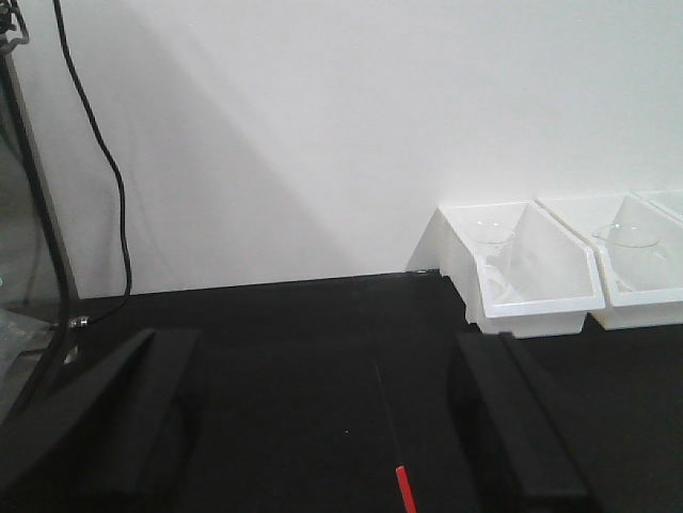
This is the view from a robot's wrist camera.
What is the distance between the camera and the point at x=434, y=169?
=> 82.3 centimeters
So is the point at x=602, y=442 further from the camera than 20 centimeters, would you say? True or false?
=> false
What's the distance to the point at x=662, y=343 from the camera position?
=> 68.4 centimeters
